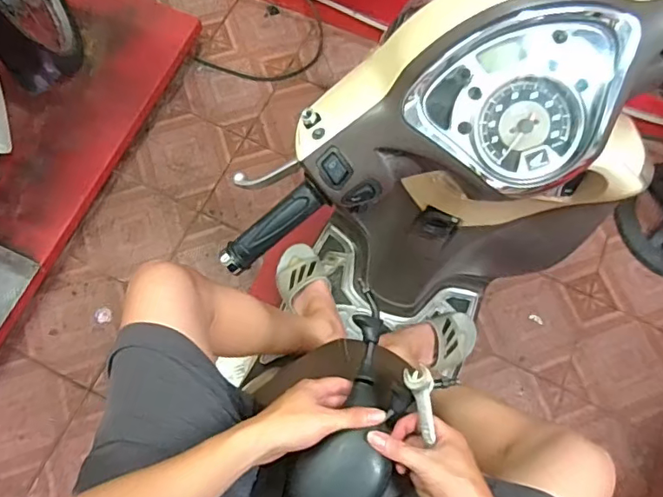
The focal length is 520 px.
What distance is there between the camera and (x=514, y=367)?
1.500m

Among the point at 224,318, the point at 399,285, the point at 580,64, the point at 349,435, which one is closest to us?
the point at 580,64

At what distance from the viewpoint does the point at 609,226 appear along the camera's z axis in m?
1.737

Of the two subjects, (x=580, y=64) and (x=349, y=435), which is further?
(x=349, y=435)

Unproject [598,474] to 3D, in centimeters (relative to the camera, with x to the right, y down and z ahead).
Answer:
(31.1, 26.3, 64.0)

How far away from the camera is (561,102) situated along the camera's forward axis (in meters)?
0.483

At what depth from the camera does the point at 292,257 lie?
115.0 centimetres

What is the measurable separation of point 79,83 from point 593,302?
5.848ft

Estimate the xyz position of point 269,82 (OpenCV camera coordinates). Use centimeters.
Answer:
(-21.8, -58.1, 176.1)

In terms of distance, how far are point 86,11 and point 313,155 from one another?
62.79 inches

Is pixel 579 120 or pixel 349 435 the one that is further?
pixel 349 435

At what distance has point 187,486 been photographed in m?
0.455

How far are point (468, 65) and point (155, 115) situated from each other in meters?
1.437

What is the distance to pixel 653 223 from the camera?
5.482ft

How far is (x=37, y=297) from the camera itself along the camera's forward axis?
1.485m

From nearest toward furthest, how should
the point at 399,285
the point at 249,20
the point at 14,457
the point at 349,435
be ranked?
the point at 349,435
the point at 399,285
the point at 14,457
the point at 249,20

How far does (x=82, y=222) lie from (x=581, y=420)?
1.571 meters

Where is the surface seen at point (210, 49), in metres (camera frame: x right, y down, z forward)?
(-0.432, -0.709, 1.775)

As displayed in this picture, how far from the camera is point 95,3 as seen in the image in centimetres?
167.1

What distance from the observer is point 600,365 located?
1591mm

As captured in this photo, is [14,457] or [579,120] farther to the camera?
[14,457]

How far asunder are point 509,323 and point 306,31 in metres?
1.219

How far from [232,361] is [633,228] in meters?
1.320
